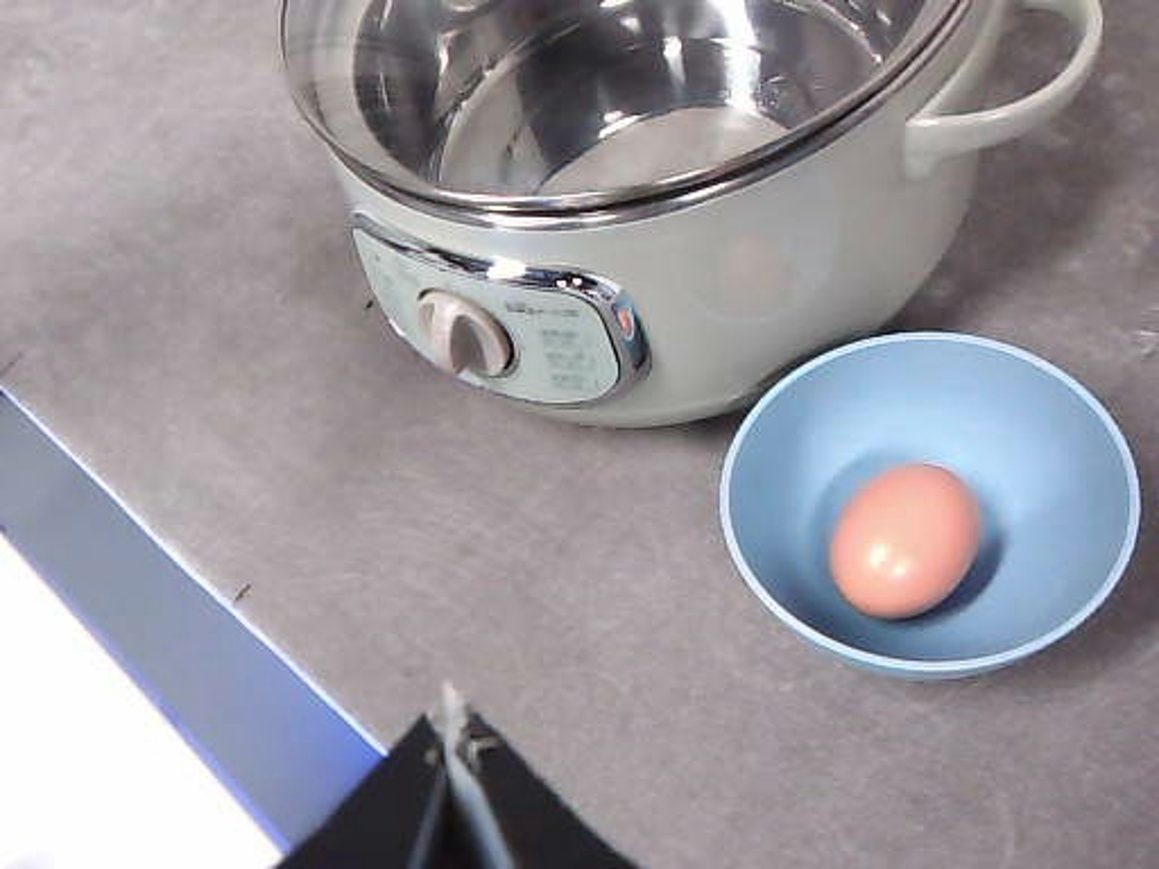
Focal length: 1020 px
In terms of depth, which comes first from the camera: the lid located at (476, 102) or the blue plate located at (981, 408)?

the blue plate

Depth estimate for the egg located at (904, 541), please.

0.336 metres

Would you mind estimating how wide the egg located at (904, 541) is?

0.054 metres

